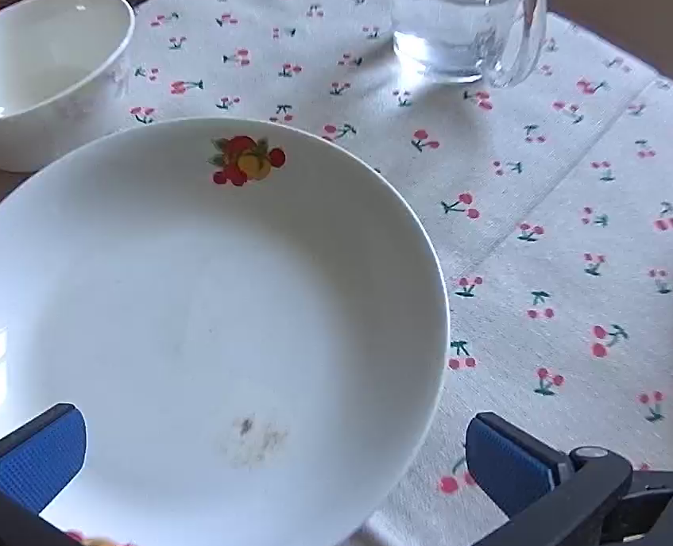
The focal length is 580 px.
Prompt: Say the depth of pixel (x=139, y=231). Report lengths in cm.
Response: 23.8cm, roughly.

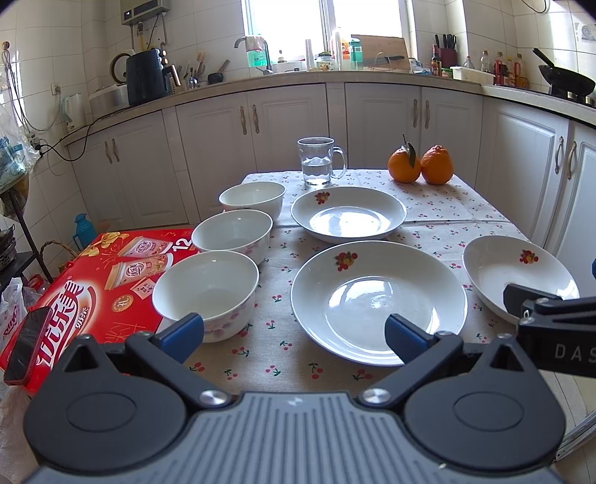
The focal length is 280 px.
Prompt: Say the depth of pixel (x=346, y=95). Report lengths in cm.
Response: 113.1cm, roughly.

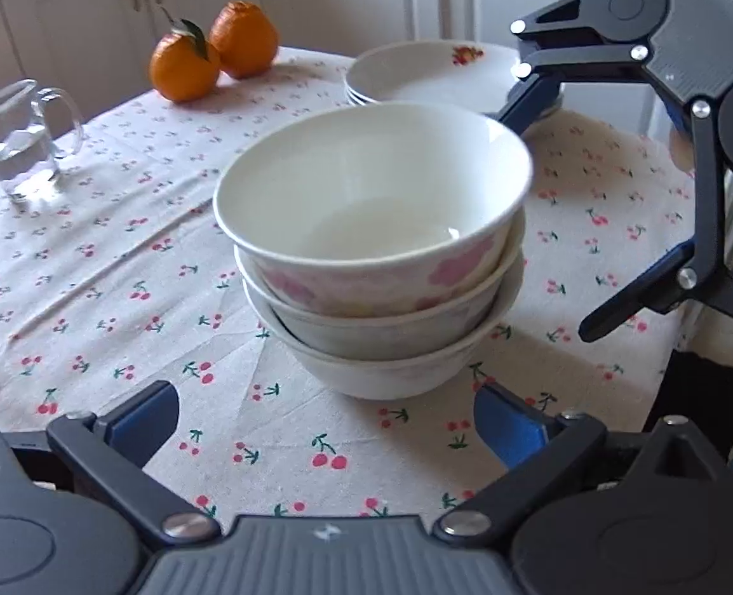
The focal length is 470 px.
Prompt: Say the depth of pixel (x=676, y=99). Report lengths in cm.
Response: 14.0cm, roughly.

